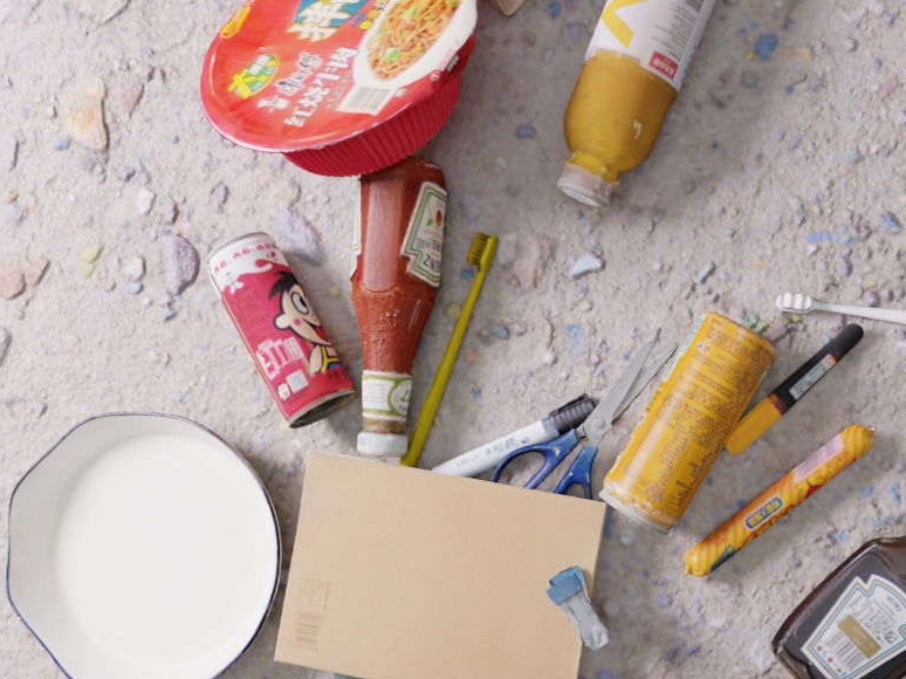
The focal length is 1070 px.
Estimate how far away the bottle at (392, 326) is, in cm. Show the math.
Opposite edges: (408, 157), (377, 458)
Physical span across the line of sight: about 21.0 cm
Apparent span = sqrt((408 - 377)^2 + (458 - 157)^2) = 303 px
Depth = focal length * physical span / apparent span = 1070 * 21.0 / 303 = 74.2 cm
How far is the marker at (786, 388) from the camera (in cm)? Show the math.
Opposite edges: (725, 448), (861, 327)
Physical span across the line of sight: about 12.5 cm
Apparent span = sqrt((861 - 725)^2 + (448 - 327)^2) = 182 px
Depth = focal length * physical span / apparent span = 1070 * 12.5 / 182 = 73.5 cm
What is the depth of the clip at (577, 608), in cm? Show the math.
Opposite edges: (561, 571), (595, 650)
Physical span across the line of sight: about 5.7 cm
Apparent span = sqrt((595 - 561)^2 + (650 - 571)^2) = 86 px
Depth = focal length * physical span / apparent span = 1070 * 5.7 / 86 = 70.9 cm
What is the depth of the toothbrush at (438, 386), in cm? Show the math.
Opposite edges: (488, 234), (404, 465)
Physical span across the line of sight: about 17.5 cm
Apparent span = sqrt((488 - 404)^2 + (465 - 234)^2) = 246 px
Depth = focal length * physical span / apparent span = 1070 * 17.5 / 246 = 76.1 cm
